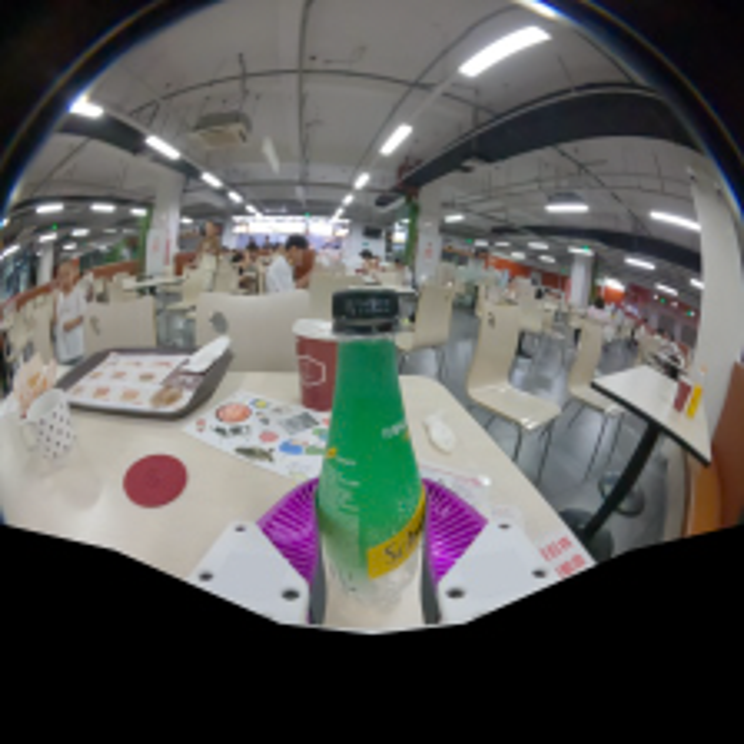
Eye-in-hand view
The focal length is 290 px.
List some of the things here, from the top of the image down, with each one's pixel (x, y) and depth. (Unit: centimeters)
- beige chair: [433, 323], 188.7 cm
- beige chair: [260, 327], 76.4 cm
- red paper cup: [313, 340], 39.6 cm
- beige chair: [496, 347], 132.3 cm
- beige chair: [589, 347], 148.0 cm
- sticker sheet: [283, 440], 35.8 cm
- red round coaster: [151, 483], 23.0 cm

